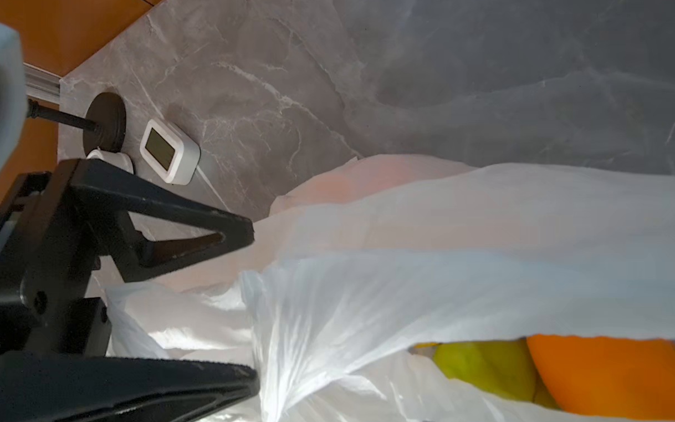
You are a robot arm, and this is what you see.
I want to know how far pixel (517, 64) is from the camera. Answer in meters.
0.300
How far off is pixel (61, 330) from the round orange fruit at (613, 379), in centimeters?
25.2
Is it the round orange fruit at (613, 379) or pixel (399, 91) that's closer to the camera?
round orange fruit at (613, 379)
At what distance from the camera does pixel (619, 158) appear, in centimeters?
26.9
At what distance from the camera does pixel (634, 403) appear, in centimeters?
20.3
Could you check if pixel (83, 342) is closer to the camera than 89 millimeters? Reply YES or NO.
NO
